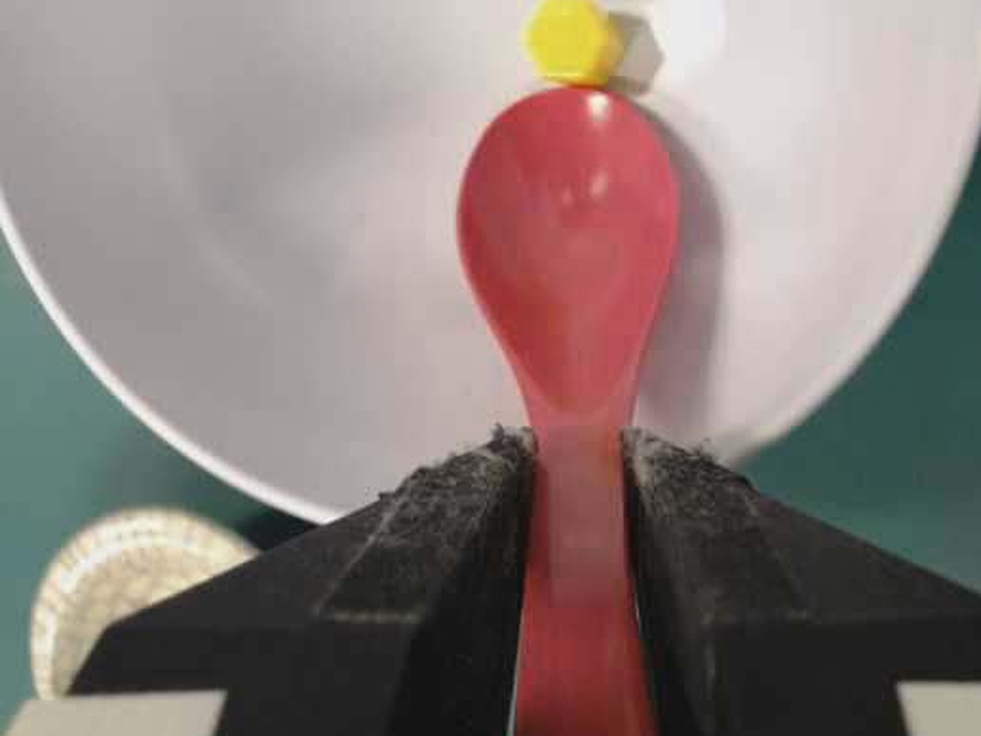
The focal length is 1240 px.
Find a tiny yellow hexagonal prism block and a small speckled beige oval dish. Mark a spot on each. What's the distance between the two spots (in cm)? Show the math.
Tiny yellow hexagonal prism block: pixel (573, 38), depth ≈ 21.6 cm
Small speckled beige oval dish: pixel (115, 575), depth ≈ 24.8 cm
Offset in the image plane ≈ 13.5 cm
Depth offset = 24.8 − 21.6 = 3.2 cm
Total distance = √(offset in the image plane² + depth offset²) = √(13.5² + 3.2²) = 13.9 cm
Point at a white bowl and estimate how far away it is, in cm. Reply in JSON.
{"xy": [250, 227], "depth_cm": 22.4}
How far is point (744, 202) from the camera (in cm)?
21.1
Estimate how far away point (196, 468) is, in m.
0.269
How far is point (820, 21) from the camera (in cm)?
20.2
